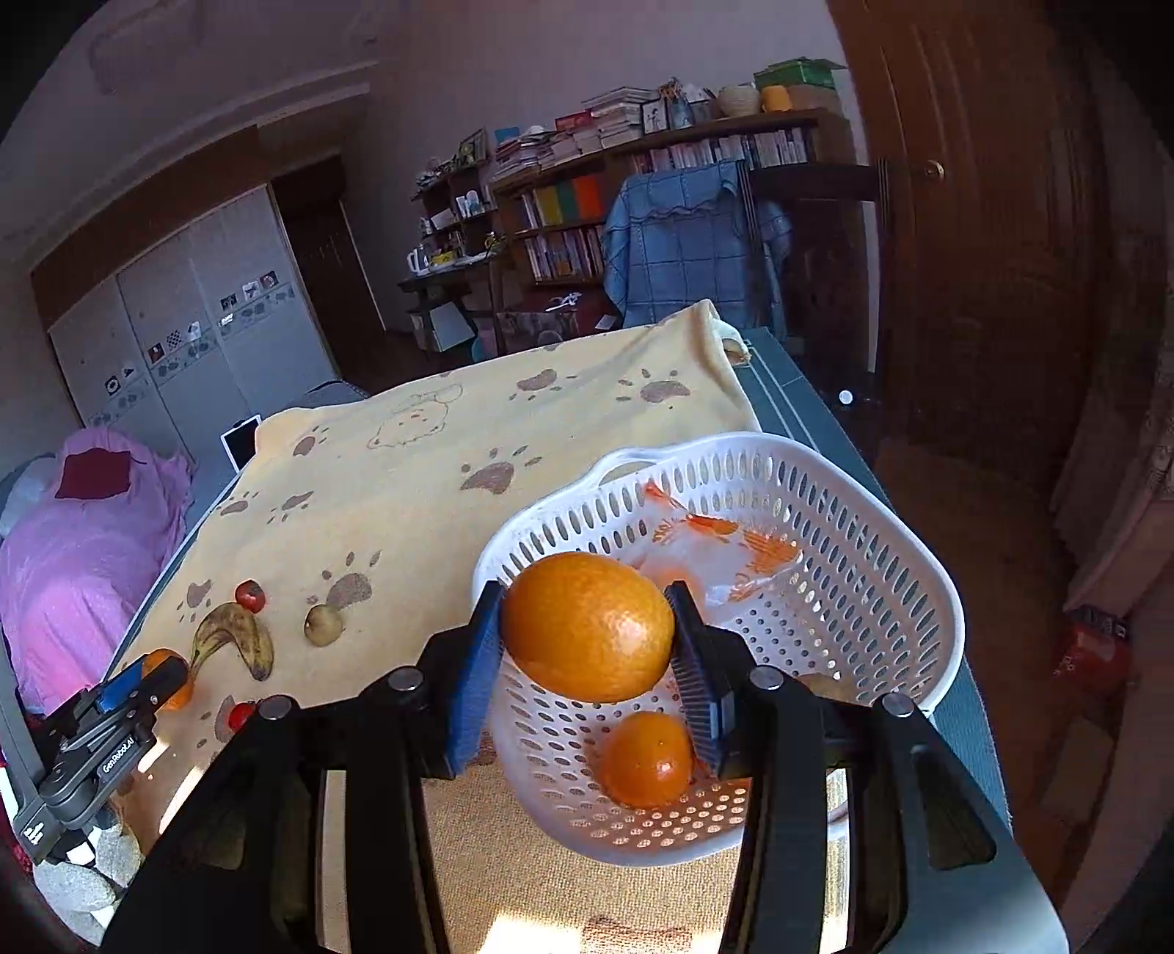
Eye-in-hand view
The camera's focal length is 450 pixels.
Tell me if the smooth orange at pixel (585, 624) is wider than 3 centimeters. yes
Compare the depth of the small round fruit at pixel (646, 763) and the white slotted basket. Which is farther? the white slotted basket
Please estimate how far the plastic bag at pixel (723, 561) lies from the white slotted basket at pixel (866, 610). approx. 7 centimeters
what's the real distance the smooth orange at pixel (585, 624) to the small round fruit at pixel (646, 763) approx. 8 centimeters
